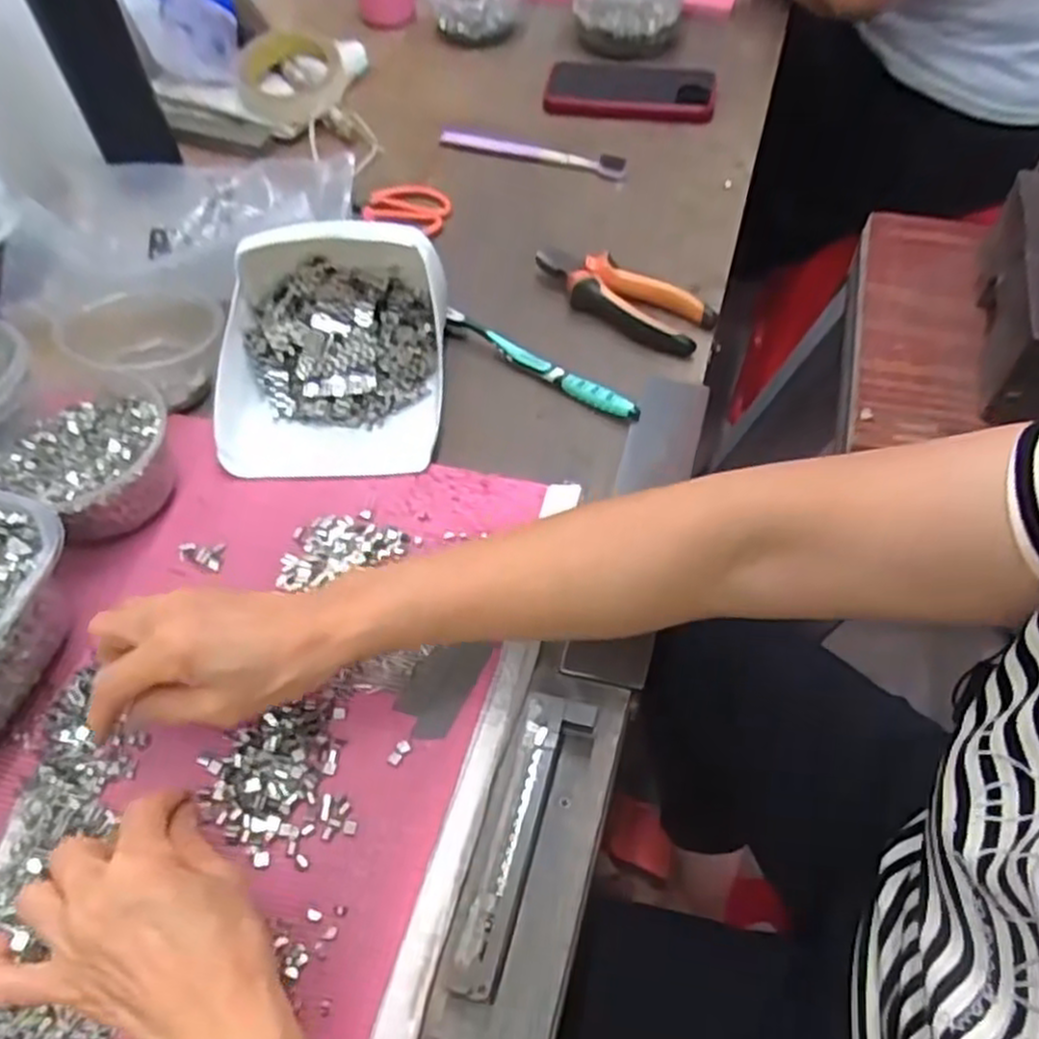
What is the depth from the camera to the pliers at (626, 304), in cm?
60.4
